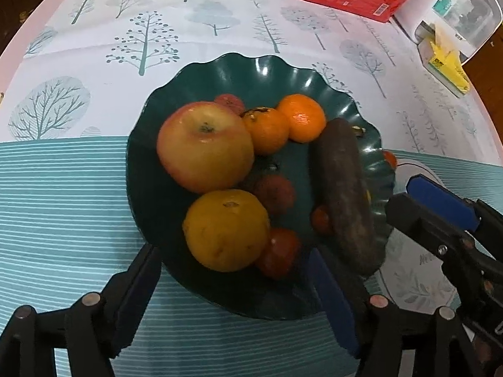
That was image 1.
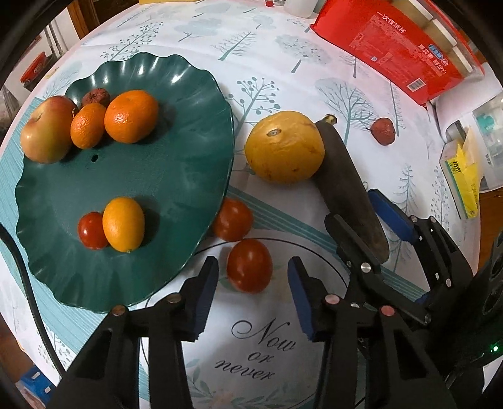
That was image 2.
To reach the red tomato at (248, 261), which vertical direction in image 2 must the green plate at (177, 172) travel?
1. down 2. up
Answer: 1
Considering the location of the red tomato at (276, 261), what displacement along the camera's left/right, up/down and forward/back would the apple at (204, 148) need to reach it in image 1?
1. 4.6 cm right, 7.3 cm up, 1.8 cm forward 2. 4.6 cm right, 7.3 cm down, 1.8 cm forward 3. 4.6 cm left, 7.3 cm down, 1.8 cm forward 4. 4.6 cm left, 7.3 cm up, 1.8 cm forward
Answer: 2
